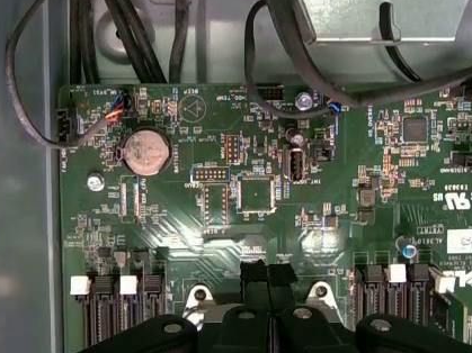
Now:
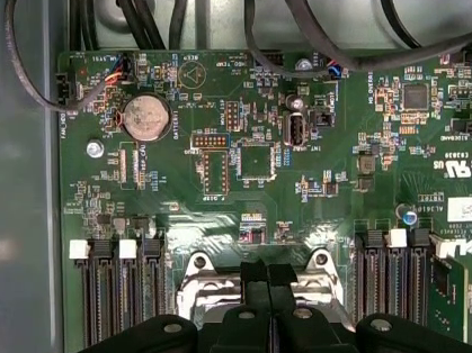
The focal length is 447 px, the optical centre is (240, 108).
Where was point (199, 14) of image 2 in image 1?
[200, 45]
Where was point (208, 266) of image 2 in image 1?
[209, 298]
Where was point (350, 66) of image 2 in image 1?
[350, 103]
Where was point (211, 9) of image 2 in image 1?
[211, 40]
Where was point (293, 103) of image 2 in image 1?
[293, 139]
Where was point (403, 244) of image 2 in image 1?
[403, 279]
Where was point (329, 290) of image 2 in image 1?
hidden
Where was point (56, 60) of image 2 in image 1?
[57, 94]
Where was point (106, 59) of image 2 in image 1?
[106, 92]
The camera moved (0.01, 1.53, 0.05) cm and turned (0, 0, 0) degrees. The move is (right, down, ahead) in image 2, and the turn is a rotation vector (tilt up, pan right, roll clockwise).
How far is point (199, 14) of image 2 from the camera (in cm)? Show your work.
Same point in image 1: (200, 45)
Lens distortion: small
Without the rotation = (200, 45) rotated by (0, 0, 0) degrees = (200, 45)
Disparity in y = 45 - 14 = 31 px
Pixels from centre = 45 - 108 = -63 px
Depth = (focal length * move down - pixels from centre * move ahead) / disparity = (447 * 1.53 - (-63) * 0.05) / 31 = (683.91 - (-3.15)) / 31 = 687.06 / 31 = 22.2 cm
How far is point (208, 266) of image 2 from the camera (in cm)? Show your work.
Same point in image 1: (209, 298)
Lens distortion: small
Without the rotation = (209, 298) rotated by (0, 0, 0) degrees = (209, 298)
Disparity in y = 298 - 266 = 32 px
Pixels from centre = 298 - 108 = 190 px
Depth = (focal length * move down - pixels from centre * move ahead) / disparity = (447 * 1.53 - 190 * 0.05) / 32 = (683.91 - 9.5) / 32 = 674.41 / 32 = 21.1 cm
